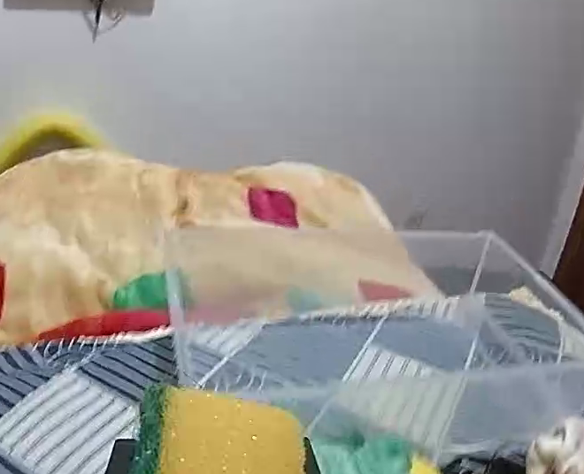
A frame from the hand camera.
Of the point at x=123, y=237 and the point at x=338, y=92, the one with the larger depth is the point at x=338, y=92.
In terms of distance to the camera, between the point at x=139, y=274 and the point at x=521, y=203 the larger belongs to the point at x=521, y=203.
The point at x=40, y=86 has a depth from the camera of 1.37 m.
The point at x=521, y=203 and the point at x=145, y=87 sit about 1.62 m from each other.
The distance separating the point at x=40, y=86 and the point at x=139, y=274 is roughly 0.98 m.
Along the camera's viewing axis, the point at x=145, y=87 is 1.49 m out.
